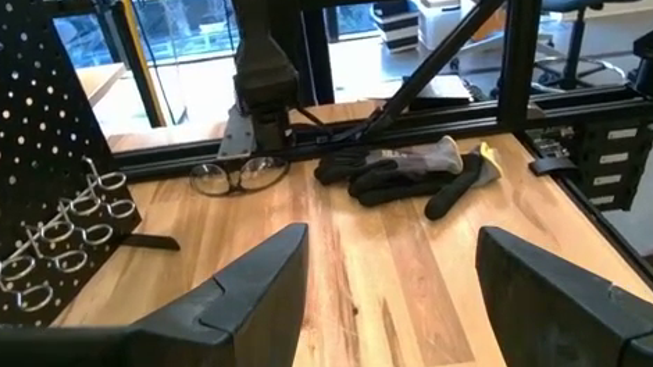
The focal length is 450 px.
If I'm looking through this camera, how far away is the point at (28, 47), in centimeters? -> 39.8
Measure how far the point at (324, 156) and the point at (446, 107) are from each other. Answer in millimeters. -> 222
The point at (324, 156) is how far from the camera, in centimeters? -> 66.4
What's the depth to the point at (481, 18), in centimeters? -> 58.2
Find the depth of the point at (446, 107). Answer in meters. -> 0.721
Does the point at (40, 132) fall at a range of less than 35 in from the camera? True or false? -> True
